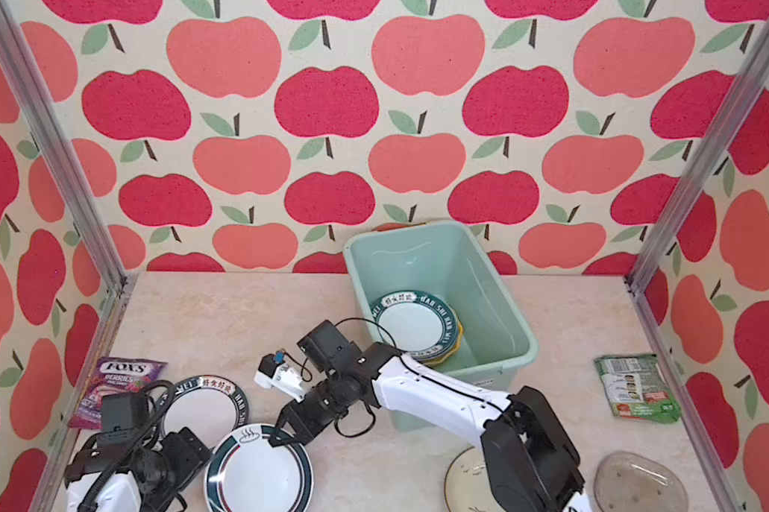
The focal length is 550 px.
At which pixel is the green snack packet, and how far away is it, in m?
(635, 387), 1.035 m
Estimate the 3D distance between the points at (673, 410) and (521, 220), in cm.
47.4
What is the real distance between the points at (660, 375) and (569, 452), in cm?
57.6
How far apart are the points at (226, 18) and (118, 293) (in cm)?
65.3
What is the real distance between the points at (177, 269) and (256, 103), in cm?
44.0
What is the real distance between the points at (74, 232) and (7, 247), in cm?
23.5
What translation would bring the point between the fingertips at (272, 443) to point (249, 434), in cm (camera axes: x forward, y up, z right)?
0.0, 1.5, -3.8
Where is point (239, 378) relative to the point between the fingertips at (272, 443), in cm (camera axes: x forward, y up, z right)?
16.8, 9.0, -8.8
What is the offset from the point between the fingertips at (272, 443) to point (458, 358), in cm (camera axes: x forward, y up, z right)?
19.9, 12.9, 34.5
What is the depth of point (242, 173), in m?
1.075
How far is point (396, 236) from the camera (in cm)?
104.9
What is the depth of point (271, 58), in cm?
91.6
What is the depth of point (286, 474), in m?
0.872
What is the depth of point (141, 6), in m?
0.847
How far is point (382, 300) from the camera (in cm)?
115.1
